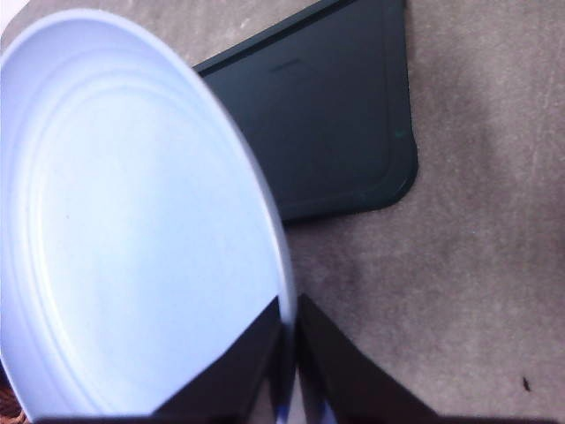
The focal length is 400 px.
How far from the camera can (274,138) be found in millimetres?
285

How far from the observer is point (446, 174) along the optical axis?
212mm

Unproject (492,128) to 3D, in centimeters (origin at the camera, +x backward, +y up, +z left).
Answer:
(-20.5, 4.2, -10.3)

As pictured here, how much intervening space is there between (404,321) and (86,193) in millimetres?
168

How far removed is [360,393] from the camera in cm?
7.1

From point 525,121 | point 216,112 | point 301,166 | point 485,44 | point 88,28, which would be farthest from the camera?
point 301,166

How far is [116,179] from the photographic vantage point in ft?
0.57

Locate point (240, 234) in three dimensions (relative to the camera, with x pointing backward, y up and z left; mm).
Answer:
(-135, -8, 17)

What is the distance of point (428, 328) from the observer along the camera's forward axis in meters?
0.20

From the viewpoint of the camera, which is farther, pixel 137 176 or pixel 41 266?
pixel 41 266

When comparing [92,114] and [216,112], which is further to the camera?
[92,114]

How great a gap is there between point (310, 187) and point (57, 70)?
0.15 m

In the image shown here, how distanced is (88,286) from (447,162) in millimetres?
194

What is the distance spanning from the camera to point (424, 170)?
22.0cm

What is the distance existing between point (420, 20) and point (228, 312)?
21.0 centimetres

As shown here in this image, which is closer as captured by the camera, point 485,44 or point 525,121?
point 525,121

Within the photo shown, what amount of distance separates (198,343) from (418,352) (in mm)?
109

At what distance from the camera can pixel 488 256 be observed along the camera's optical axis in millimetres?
190

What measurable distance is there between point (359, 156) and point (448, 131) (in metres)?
0.05

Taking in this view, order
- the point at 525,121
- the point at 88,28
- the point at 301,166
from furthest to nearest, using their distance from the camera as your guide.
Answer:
the point at 301,166 > the point at 525,121 > the point at 88,28

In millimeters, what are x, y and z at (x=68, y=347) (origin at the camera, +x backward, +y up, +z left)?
(-205, -70, 113)

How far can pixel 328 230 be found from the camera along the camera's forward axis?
0.806 feet

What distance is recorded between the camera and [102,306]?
0.19 meters
